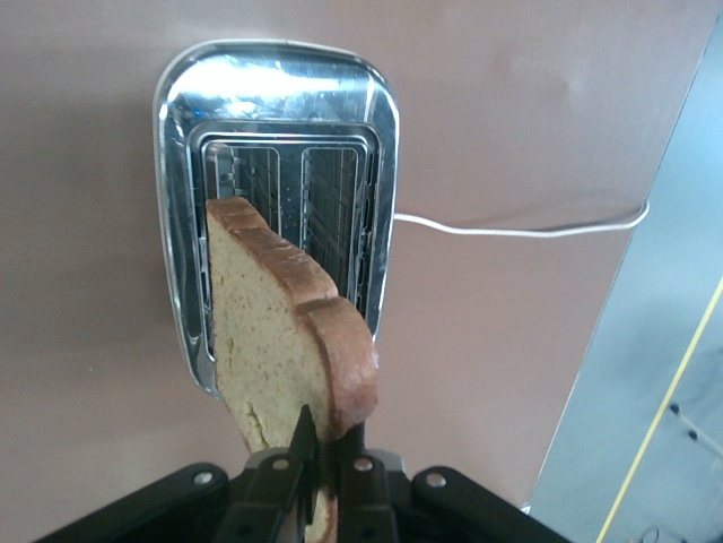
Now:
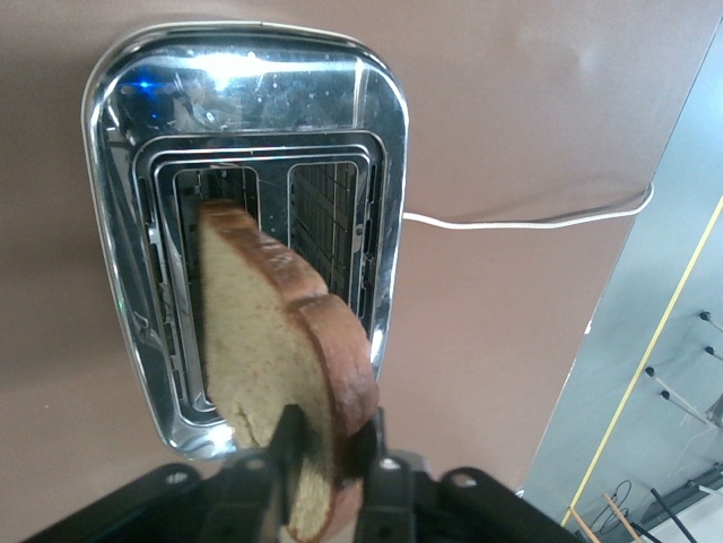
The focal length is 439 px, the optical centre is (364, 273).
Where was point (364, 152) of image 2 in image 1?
[363, 142]
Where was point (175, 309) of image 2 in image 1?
[209, 260]
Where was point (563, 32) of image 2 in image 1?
[552, 61]
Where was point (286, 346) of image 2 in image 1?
moved
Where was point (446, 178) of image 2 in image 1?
[447, 186]
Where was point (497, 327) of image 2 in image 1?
[498, 332]
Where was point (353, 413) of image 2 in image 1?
moved
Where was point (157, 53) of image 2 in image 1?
[208, 61]
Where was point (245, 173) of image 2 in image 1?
[269, 153]
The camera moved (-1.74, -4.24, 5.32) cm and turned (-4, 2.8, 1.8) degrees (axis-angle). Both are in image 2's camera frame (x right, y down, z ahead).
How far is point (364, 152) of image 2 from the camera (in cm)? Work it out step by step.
In image 1: (363, 142)
Lens distortion: small
With the camera's turn undone = (363, 142) rotated by (4, -2.8, -1.8) degrees = (337, 108)
Parallax in y = 108 - 152 = -44 px
Pixels from centre = 108 - 273 = -165 px
Depth = (focal length * move down - pixels from centre * move ahead) / parallax = (439 * (-4.24) - (-165) * 5.32) / (-44) = (-1861.36 - (-877.8)) / (-44) = -983.56 / (-44) = 22.4 cm
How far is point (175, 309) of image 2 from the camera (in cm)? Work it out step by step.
In image 1: (209, 260)
Lens distortion: small
With the camera's turn undone = (209, 260) rotated by (4, -2.8, -1.8) degrees = (183, 234)
Parallax in y = 234 - 309 = -75 px
Pixels from centre = 234 - 273 = -39 px
Depth = (focal length * move down - pixels from centre * move ahead) / parallax = (439 * (-4.24) - (-39) * 5.32) / (-75) = (-1861.36 - (-207.48)) / (-75) = -1653.88 / (-75) = 22.1 cm
